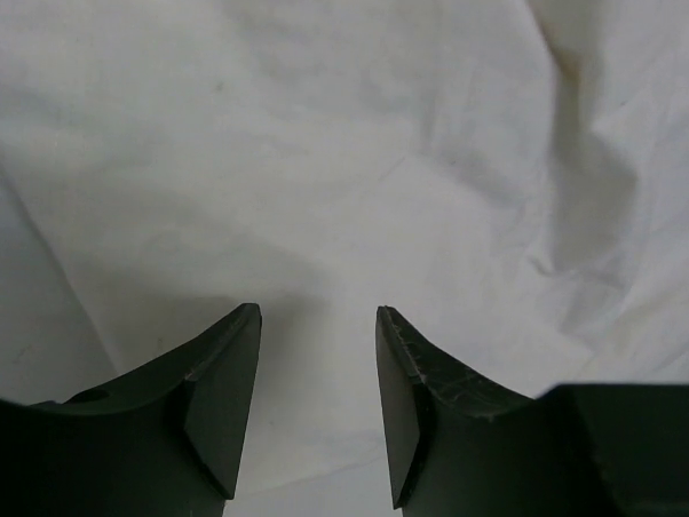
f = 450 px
**Question:** What's the distance to the surface at (x=268, y=86) from the camera position? Report lengths in inches. Reply in plain English.
**Answer:** About 5.8 inches from the camera.

**Question:** What's the distance to the surface at (x=449, y=286) from the camera position? Report lengths in inches. Reply in plain English.
**Answer:** About 8.5 inches from the camera.

**Question:** What's the distance to the surface at (x=535, y=280) from the camera position? Report lengths in inches. Reply in plain English.
**Answer:** About 9.7 inches from the camera.

**Question:** What's the distance to the surface at (x=245, y=24) from the camera position? Report lengths in inches. Reply in plain English.
**Answer:** About 5.5 inches from the camera.

**Question:** What's the distance to the surface at (x=670, y=302) from the camera position? Report lengths in inches. Reply in plain English.
**Answer:** About 12.8 inches from the camera.

**Question:** What's the distance to the surface at (x=158, y=185) from the camera position? Report lengths in inches. Reply in plain English.
**Answer:** About 5.6 inches from the camera.

**Question:** How far do you reckon the surface at (x=158, y=185) is from the surface at (x=268, y=86)? Report lengths in inches. Reply in plain English.
**Answer:** It comes to 1.9 inches.

